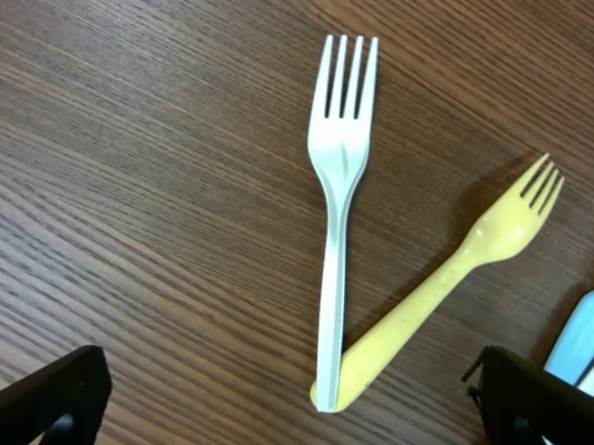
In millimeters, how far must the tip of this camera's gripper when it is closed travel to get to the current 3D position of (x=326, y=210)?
96

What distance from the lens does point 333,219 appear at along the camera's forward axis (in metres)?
0.175

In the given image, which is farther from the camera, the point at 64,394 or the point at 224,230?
the point at 224,230

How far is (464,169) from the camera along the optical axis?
18.1 cm

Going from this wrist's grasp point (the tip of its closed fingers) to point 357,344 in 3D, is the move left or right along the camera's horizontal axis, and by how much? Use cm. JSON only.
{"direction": "right", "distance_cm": 3.0}

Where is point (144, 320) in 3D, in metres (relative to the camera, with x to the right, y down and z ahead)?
(-0.072, 0.046, 0.188)

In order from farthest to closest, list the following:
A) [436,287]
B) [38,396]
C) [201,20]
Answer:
[436,287] > [201,20] > [38,396]

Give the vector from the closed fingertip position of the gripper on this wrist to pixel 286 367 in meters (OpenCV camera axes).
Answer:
(-0.004, 0.038, 0.102)

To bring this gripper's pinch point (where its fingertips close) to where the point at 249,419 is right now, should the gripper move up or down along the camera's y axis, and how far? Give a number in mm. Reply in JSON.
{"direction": "down", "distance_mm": 66}

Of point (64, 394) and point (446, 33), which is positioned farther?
point (446, 33)

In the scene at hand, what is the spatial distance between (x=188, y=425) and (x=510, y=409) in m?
0.168

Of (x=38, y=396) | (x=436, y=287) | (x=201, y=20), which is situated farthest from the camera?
(x=436, y=287)

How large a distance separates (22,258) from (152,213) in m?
0.063

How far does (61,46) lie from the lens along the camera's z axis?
161mm

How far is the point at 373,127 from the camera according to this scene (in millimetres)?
175

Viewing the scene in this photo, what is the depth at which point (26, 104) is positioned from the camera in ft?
0.542

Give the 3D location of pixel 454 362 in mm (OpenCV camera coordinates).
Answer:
(79, 71, 201)

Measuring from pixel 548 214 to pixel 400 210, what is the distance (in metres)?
0.071

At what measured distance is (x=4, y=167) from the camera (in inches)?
6.70

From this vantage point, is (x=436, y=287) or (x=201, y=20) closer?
(x=201, y=20)

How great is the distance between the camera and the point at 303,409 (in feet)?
0.665

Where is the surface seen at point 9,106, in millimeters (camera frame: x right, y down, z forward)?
(-119, -48, 165)

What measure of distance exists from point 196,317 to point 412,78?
14.5 cm

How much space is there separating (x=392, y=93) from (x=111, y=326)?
0.166 meters

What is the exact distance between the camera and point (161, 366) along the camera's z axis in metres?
0.194

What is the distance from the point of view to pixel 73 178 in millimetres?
173
